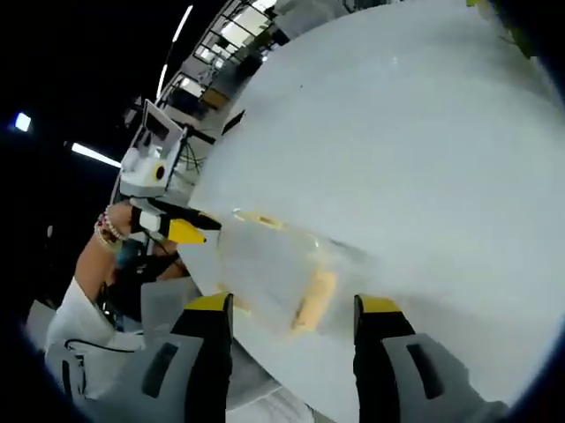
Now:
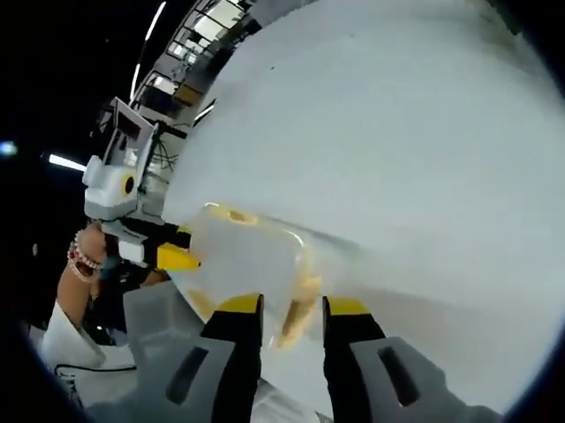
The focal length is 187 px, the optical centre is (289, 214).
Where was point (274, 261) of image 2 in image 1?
[293, 262]
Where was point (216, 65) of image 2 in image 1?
[243, 71]
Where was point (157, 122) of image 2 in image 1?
[186, 126]
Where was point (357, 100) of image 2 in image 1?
[375, 123]
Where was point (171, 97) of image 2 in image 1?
[198, 99]
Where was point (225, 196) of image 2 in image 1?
[252, 202]
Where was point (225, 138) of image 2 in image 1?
[254, 148]
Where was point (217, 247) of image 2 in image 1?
[240, 247]
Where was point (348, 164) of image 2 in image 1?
[363, 182]
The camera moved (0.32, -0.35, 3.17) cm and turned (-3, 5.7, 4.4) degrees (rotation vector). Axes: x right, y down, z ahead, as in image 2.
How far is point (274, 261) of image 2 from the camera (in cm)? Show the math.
In image 1: (293, 262)
Lens distortion: small
With the camera's turn undone = (293, 262) rotated by (3, -5.7, -4.4) degrees = (278, 252)
Shift in y = 252 − 261 = -9 px, too small to triangulate
Depth by eye ≈ 22.1 cm
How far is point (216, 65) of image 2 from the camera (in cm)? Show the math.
In image 1: (243, 71)
Lens distortion: too large to triangulate
Depth by eye ≈ 336.7 cm
